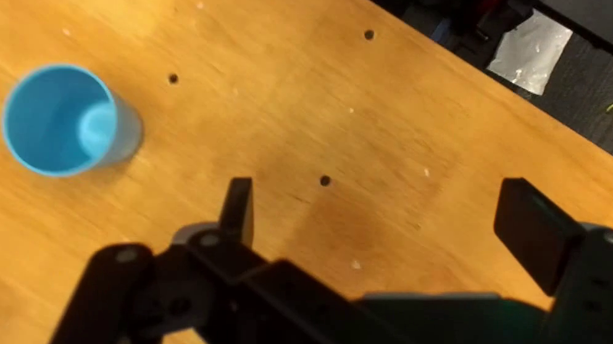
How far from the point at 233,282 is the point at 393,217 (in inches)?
11.63

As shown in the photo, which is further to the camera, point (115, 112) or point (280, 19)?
point (280, 19)

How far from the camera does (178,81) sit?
38.1 cm

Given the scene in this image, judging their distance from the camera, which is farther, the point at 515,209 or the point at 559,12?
the point at 559,12

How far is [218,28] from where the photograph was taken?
0.383m

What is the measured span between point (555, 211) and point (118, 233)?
33.8 cm

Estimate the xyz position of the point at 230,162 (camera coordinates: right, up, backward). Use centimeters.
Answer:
(-6.4, 0.8, -37.7)

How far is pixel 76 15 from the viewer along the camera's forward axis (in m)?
0.386

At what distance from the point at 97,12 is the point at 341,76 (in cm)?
21.8

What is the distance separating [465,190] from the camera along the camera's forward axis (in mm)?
381

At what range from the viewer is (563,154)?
39.2 centimetres

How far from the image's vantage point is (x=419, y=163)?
379 millimetres

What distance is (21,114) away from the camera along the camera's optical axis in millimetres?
319

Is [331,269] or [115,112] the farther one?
[331,269]

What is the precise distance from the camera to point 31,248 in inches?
14.90

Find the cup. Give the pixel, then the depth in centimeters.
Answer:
(62, 121), 36.0 centimeters

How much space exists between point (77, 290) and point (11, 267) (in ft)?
1.155

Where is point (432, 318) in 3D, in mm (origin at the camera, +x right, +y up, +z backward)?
(25, -29, -91)
